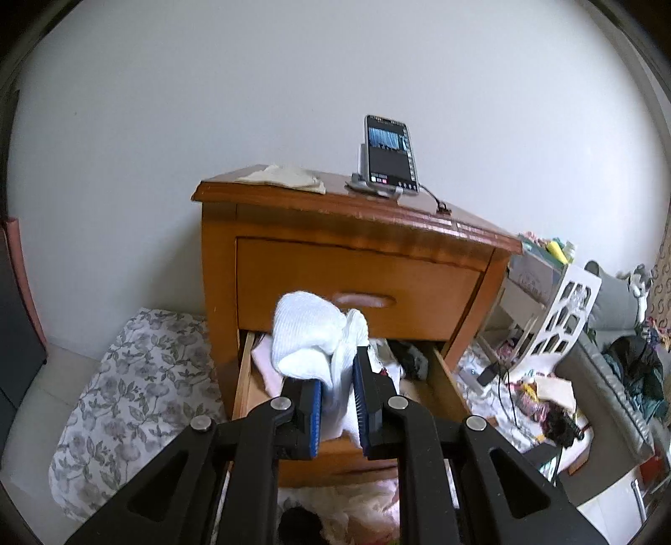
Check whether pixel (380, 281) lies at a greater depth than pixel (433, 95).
Nope.
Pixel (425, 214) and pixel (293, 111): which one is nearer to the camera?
Pixel (425, 214).
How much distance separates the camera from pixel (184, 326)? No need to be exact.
Around 720 mm.
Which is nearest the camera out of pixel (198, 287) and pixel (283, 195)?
Pixel (283, 195).
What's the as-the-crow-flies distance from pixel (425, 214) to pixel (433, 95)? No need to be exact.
Around 545 mm.
